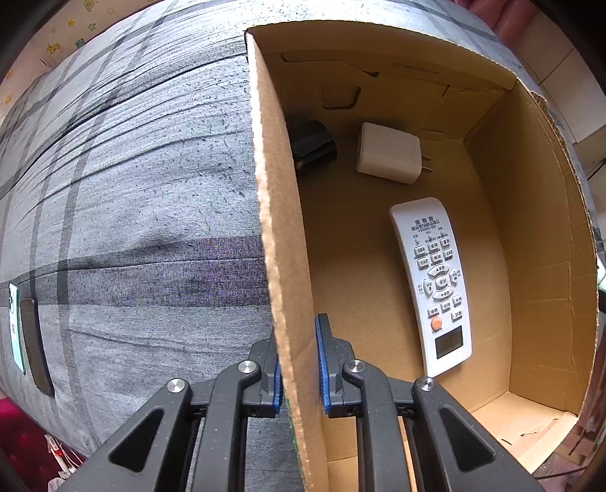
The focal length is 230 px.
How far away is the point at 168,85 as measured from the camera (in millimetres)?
204

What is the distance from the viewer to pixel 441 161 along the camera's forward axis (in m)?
0.178

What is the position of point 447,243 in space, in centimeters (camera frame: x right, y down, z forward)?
(10.7, -1.3, 14.4)

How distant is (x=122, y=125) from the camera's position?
0.651ft

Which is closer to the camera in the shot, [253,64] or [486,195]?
[253,64]

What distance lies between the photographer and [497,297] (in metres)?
0.160

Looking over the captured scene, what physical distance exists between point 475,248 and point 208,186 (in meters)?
0.244

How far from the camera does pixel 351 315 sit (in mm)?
162

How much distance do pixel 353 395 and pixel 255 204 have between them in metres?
0.151

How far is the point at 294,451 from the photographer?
0.475ft

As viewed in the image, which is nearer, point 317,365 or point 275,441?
point 317,365

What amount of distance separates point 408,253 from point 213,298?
0.145 meters

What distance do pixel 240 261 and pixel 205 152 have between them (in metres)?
0.110

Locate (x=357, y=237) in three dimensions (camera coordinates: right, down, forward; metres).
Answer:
(0.043, -0.018, 0.169)

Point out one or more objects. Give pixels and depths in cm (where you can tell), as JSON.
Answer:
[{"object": "cardboard box", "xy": [545, 242]}, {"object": "white charger", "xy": [390, 153], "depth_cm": 15.5}, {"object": "white remote", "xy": [435, 279], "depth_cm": 14.5}, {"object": "card", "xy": [16, 334]}]

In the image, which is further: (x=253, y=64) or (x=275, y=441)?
(x=275, y=441)

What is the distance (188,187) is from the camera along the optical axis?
0.595ft

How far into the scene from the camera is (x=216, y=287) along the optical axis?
168 mm
